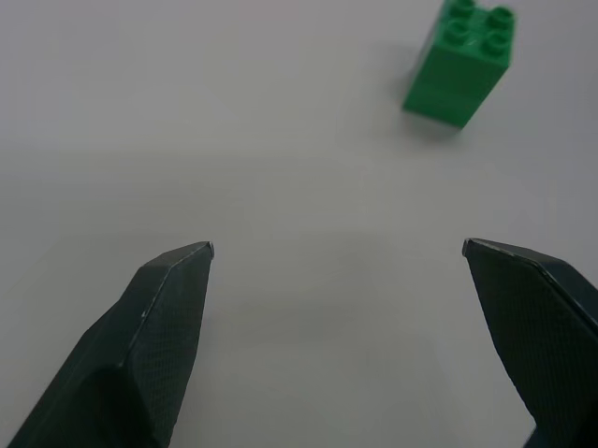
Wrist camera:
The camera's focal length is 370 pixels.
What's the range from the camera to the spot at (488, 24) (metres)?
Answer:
0.141
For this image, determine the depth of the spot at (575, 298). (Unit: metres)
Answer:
0.064
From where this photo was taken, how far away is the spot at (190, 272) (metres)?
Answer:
0.083
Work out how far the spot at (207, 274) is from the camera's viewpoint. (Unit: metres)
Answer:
0.095
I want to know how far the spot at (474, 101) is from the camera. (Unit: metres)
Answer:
0.147
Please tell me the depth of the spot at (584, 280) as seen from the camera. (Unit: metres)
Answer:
0.068
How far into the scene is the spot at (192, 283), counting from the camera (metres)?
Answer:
0.082
